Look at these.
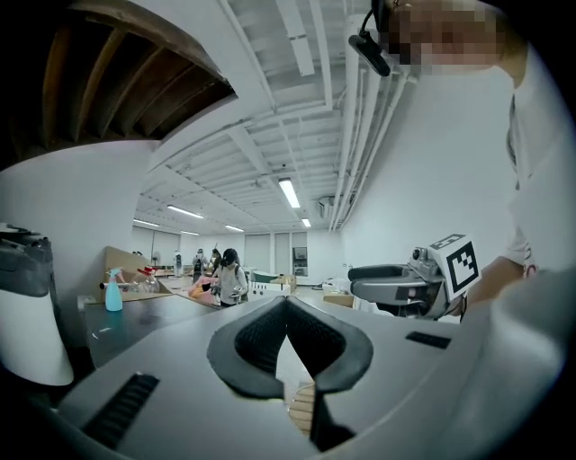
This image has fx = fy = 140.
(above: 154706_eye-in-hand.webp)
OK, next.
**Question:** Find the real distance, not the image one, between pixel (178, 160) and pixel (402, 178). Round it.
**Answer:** I'd say 309 cm.

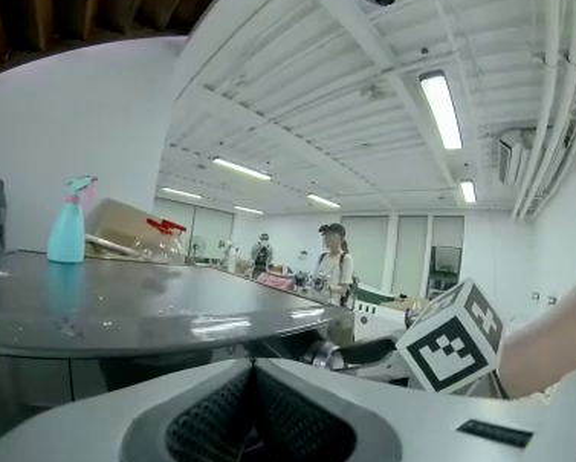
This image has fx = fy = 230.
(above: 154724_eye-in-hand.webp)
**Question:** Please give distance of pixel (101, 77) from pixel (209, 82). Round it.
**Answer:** The distance is about 129 cm.

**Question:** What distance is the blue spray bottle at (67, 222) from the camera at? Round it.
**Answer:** Depth: 36 cm.

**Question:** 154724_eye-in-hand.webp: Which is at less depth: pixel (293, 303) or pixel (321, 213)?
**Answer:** It's pixel (293, 303).

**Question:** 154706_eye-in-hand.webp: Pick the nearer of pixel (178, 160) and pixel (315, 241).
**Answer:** The closer one is pixel (178, 160).

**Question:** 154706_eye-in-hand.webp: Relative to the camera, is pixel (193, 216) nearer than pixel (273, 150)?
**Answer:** no

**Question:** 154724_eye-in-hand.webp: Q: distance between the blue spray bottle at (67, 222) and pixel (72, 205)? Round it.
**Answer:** It comes to 4 cm.

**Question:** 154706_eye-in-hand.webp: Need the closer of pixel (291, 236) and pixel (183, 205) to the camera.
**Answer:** Pixel (183, 205).

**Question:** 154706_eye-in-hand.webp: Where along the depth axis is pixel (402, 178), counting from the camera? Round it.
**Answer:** Roughly 105 cm from the viewpoint.

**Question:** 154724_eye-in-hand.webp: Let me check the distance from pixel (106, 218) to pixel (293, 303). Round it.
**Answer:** They're about 132 cm apart.

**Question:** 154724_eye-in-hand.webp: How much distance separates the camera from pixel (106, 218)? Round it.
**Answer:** Its depth is about 112 cm.

